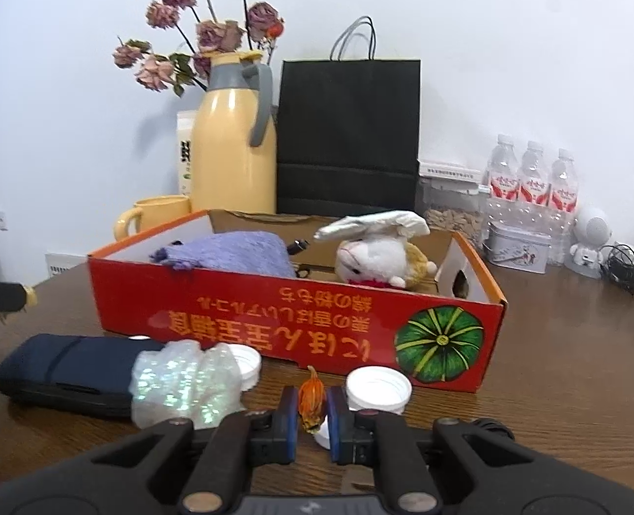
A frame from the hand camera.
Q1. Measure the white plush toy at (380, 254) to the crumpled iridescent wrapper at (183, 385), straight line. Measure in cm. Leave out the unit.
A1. 20.5

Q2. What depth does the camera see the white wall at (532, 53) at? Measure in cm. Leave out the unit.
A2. 54.8

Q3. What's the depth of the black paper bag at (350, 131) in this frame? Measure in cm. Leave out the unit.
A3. 60.3

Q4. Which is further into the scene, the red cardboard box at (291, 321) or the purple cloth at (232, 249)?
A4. purple cloth

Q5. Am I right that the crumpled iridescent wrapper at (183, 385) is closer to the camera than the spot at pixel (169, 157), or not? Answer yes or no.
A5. yes

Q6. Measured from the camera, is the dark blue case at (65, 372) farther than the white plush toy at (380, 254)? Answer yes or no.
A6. no

